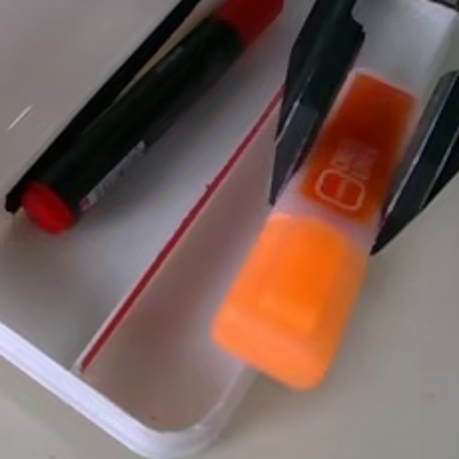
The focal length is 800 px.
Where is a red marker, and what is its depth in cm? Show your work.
Pixel: (142, 106)
Opposite edges: (131, 84), (171, 124)
Size in pixels = √((171 - 131)² + (124 - 84)²) = 57 px
True size ≈ 1.8 cm
Distance from the camera = focal length · true size / size in pixels = 800 · 1.8 / 57 = 25.3 cm
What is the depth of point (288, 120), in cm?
19.9
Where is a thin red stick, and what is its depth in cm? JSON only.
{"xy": [174, 238], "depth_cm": 23.3}
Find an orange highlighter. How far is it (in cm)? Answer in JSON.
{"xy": [322, 238], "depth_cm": 18.5}
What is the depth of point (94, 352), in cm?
21.4
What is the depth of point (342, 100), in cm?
22.0
